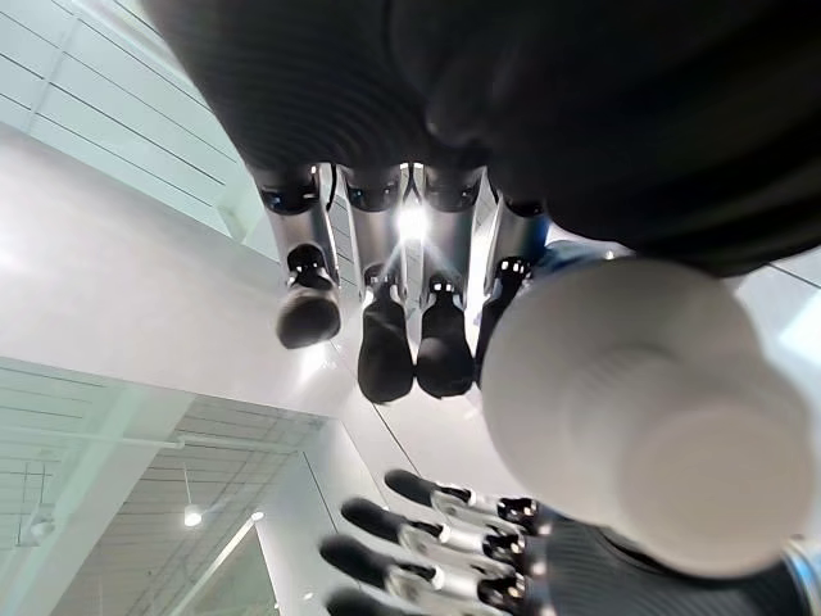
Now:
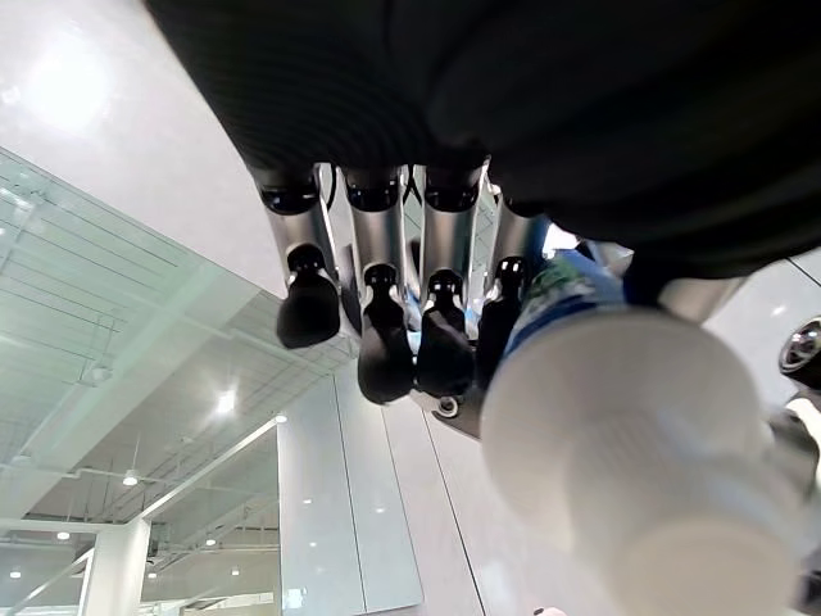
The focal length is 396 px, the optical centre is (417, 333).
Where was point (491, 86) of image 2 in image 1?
on the gripper
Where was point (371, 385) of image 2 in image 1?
on the gripper
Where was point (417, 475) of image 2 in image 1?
hidden
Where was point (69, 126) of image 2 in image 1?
out of view
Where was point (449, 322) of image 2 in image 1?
on the gripper
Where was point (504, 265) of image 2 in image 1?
on the gripper
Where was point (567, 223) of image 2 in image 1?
on the gripper
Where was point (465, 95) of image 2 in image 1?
on the gripper
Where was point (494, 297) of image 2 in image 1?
on the gripper
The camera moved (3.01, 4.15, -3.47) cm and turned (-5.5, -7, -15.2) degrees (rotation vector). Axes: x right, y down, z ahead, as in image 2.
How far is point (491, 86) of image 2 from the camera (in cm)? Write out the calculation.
Same point in image 1: it moves with the camera, so can't triangulate
Depth ≈ 5.1 cm
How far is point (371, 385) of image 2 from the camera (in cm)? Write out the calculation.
Same point in image 1: it moves with the camera, so can't triangulate
Depth ≈ 11.8 cm
